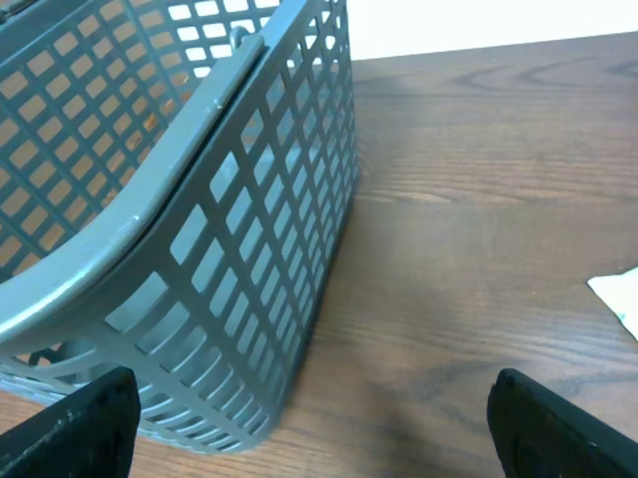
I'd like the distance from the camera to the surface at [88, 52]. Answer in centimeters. It's 42.4 centimeters away.
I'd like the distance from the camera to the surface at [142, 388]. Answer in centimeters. Estimated at 19.8 centimeters.
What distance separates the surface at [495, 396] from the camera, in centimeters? Roughly 9.3 centimeters.
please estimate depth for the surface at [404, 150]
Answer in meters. Maybe 0.554 meters.
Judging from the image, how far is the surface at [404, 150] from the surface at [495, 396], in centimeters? Somewhere around 49.0 centimeters.
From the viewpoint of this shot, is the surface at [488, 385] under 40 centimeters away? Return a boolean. true
